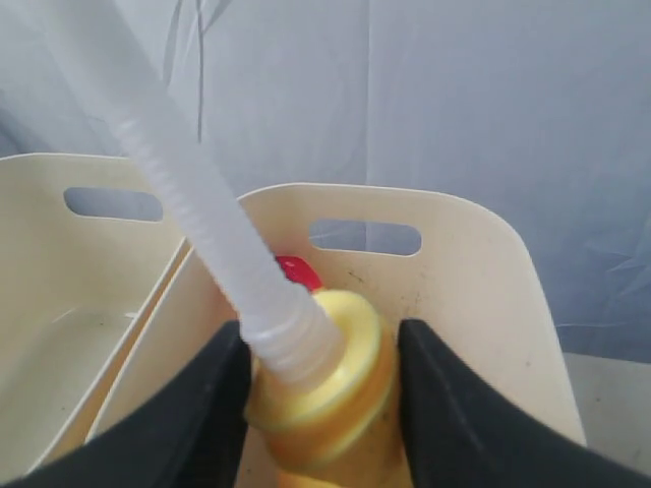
The fingertips will meet the white tube after a gripper-frame move of 7mm to the left, 16mm up and 14mm back.
